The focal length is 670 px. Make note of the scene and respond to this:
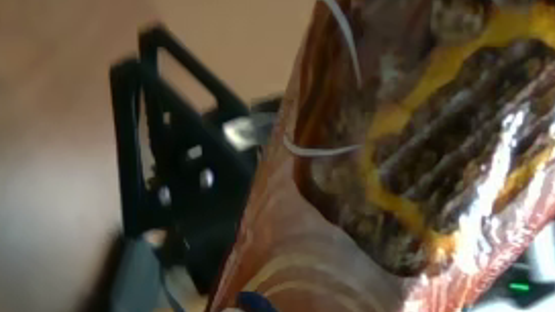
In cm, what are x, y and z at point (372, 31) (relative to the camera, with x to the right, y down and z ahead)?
(1.1, -1.4, 8.0)

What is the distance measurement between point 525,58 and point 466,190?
0.016 m

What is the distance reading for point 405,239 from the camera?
77 mm

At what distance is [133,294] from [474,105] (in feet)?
1.725

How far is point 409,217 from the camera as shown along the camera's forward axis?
0.077 metres

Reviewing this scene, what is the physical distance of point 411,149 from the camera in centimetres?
7.7

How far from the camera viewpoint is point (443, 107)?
0.253ft

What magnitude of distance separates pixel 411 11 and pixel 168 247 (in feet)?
0.909

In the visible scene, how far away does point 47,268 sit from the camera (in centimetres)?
51.3

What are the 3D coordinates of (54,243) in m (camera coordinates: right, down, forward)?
(-0.180, 0.071, 0.528)

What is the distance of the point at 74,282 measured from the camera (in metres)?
0.543

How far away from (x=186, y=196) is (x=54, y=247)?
10.65 inches

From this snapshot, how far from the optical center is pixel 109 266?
0.607 meters

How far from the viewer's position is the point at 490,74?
0.076 meters

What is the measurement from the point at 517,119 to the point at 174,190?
23.7cm

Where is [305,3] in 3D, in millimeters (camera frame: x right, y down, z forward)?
(34, -190, 855)

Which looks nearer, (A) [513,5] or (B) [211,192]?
(A) [513,5]

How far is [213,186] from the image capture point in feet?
0.982

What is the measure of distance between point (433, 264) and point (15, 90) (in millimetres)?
511
